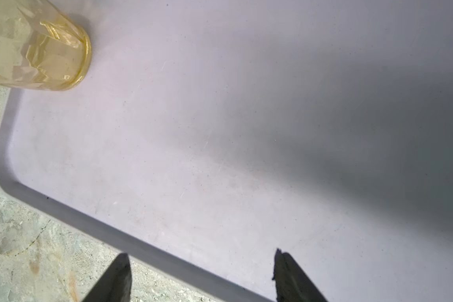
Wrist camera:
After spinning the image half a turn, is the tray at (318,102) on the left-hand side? yes
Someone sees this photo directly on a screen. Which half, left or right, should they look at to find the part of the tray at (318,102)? right
